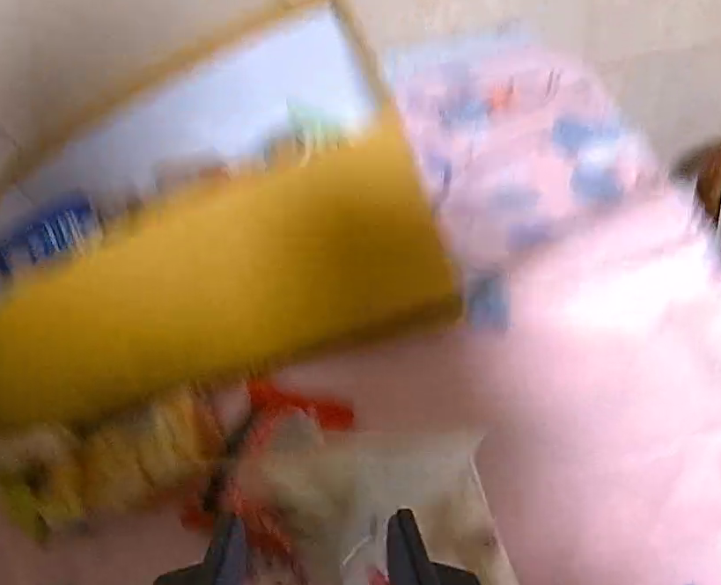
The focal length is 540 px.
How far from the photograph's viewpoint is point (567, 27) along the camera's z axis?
47.6cm

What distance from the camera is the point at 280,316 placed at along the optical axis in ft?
0.801

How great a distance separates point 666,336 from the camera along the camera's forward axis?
0.746ft

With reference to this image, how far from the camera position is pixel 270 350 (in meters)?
0.261

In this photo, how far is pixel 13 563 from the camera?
27.1 cm

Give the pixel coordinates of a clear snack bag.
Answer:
(446, 501)

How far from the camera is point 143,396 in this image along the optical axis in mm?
275

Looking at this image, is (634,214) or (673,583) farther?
(634,214)

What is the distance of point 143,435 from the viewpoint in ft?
0.820

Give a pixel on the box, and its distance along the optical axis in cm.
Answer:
(194, 291), 22.6 cm

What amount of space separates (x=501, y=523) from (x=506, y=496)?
12 mm

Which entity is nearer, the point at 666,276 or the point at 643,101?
the point at 666,276

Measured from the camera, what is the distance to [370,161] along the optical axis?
0.630ft

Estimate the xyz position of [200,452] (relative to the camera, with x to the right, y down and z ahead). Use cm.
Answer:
(-7.6, 7.5, 24.1)

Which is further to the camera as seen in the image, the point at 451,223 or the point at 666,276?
the point at 451,223

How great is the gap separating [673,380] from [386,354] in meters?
0.145

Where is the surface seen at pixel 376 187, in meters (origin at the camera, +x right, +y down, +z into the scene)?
(0.006, -0.039, 0.201)

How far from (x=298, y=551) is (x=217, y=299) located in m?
0.119

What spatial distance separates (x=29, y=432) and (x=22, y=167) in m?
0.243
